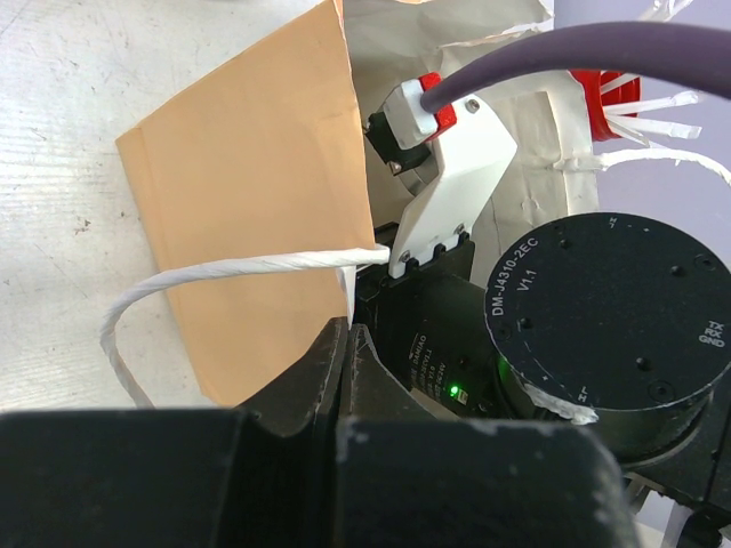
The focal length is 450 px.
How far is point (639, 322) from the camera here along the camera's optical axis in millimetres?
112

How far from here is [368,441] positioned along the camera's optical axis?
0.105 feet

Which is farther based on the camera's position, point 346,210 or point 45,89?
point 45,89

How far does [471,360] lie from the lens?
0.585 ft

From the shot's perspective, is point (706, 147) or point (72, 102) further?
point (706, 147)

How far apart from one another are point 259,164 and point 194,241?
95mm

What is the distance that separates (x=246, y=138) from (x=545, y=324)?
0.156 metres

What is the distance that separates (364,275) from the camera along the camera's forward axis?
0.622 feet

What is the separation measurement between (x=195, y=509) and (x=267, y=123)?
187mm

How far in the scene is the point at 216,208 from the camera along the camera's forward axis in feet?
0.811

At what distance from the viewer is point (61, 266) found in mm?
300

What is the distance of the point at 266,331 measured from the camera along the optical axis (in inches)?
9.51

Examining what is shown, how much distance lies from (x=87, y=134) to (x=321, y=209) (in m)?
0.220

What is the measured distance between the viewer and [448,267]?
221mm

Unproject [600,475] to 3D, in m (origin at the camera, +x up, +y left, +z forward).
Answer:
(-0.014, -0.016, 0.031)

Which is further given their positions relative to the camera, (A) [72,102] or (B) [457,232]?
(A) [72,102]

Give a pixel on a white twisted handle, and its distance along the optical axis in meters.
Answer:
[230, 271], 0.161 meters

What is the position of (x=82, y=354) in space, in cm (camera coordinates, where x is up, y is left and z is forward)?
(-5.3, 19.7, 31.3)
